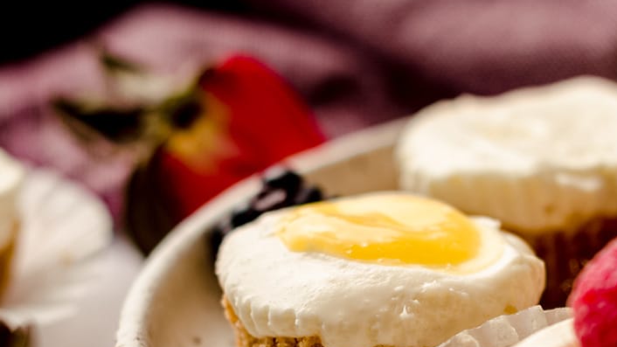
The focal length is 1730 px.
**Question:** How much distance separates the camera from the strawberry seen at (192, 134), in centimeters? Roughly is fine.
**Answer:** 39cm

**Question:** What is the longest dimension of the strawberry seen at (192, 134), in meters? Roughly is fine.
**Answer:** 0.05m

